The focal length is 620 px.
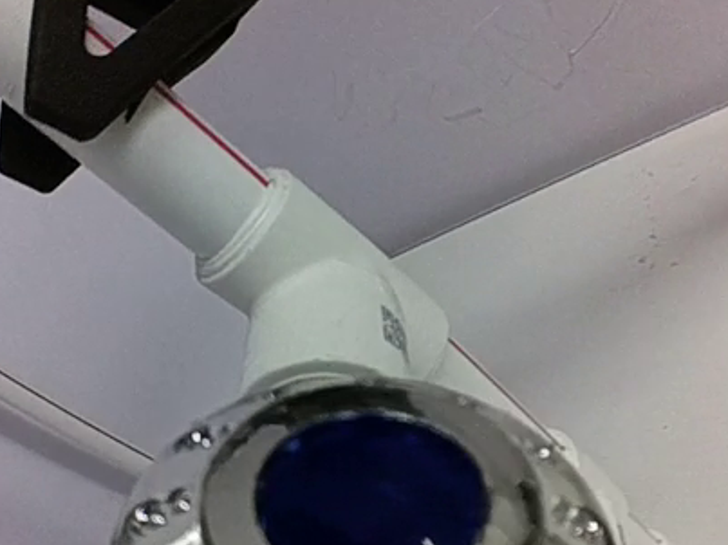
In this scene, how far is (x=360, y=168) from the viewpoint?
0.754m

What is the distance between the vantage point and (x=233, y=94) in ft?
2.353

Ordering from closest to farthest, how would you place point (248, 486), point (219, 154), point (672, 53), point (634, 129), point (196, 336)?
point (248, 486)
point (219, 154)
point (672, 53)
point (634, 129)
point (196, 336)

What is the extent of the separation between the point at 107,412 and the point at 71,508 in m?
0.108

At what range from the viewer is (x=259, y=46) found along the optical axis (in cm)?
65.5

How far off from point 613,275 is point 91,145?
0.472 m

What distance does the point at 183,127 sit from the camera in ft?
0.388

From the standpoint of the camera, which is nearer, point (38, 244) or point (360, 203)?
point (38, 244)

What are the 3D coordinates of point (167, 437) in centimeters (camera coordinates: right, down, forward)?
(-21.4, 17.7, 62.7)

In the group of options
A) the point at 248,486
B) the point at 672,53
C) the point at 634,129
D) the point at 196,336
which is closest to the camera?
the point at 248,486

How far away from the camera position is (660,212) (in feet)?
1.643

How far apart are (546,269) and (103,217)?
483 millimetres

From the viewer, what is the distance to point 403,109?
671 millimetres

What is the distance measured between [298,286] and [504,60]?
0.536 m

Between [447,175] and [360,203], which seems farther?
[360,203]

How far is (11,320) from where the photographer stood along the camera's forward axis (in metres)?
0.551

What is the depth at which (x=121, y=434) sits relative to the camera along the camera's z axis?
0.595 m

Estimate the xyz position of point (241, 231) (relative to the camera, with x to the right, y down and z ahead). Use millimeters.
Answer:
(-26, -9, 127)

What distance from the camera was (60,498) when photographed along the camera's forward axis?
1.725 ft

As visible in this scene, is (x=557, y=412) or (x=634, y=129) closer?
(x=557, y=412)

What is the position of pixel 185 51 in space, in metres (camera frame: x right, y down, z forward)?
(-0.035, -0.043, 0.112)

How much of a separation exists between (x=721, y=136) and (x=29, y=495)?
2.413ft

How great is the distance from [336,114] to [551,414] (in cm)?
42.0
